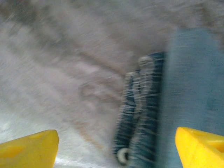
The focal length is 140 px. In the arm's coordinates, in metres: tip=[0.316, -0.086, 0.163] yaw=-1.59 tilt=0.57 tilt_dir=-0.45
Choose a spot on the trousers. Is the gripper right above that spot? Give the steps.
Trousers: pixel (192, 87)
Where the gripper would land: (93, 110)
Gap right in the image ≈ 0.119 m
Gap up in the image ≈ 0.035 m
Image right, in the arm's axes = (cos(yaw), sin(yaw)) = (cos(-1.59), sin(-1.59)) = (-0.019, -1.000)
Image up, in the arm's axes = (-sin(yaw), cos(yaw)) = (1.000, -0.019)
Move = gap right · image right + gap up · image up = 0.119 · (-0.019, -1.000) + 0.035 · (1.000, -0.019) = (0.033, -0.120) m
New position = tip + move = (0.316, -0.086) + (0.033, -0.120) = (0.349, -0.206) m
Distance to move = √(0.033² + (-0.120)²) = 0.124 m
Lined up (within 0.02 m)? 0.124 ≥ 0.02, so no
